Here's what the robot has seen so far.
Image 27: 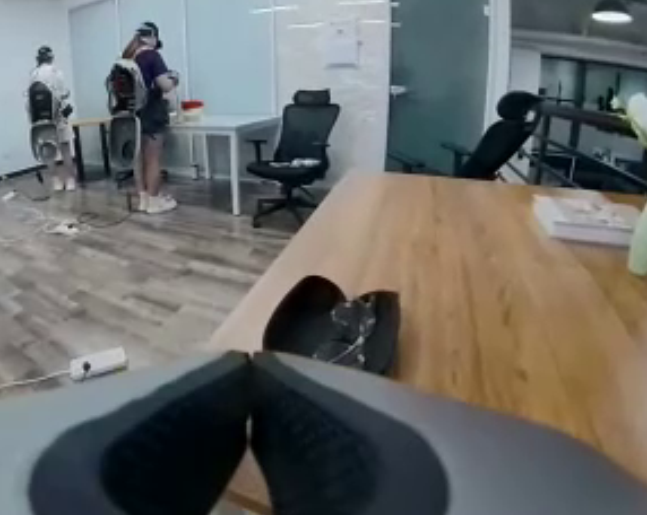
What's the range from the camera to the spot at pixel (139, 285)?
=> 1.76 meters
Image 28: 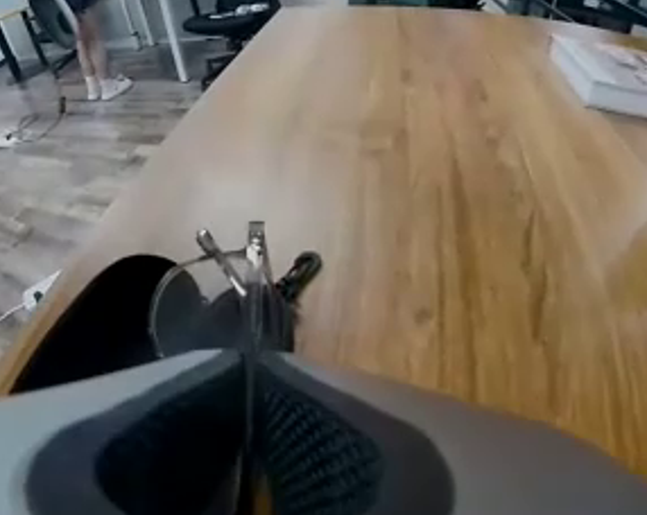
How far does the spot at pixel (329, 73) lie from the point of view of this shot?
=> 0.43 meters
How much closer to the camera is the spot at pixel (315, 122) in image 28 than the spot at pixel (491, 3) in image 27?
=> 2.04 meters
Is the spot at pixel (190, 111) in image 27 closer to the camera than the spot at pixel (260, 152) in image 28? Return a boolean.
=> false
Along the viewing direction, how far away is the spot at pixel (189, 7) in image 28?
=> 2.34 meters
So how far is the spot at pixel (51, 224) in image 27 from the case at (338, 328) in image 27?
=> 2.96 meters
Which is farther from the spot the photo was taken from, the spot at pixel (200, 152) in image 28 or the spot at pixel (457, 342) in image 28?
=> the spot at pixel (200, 152) in image 28
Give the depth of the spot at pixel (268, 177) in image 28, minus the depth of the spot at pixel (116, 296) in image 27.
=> -1.33 meters
